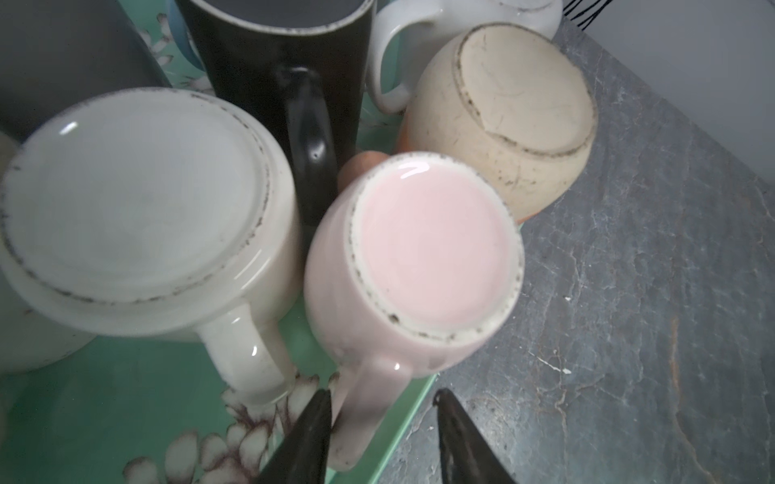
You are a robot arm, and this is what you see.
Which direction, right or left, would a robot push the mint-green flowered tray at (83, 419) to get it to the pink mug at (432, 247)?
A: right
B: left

A

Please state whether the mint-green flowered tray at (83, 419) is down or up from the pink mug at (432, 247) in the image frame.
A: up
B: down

B

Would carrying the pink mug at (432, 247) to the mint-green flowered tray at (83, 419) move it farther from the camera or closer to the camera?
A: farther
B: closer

A

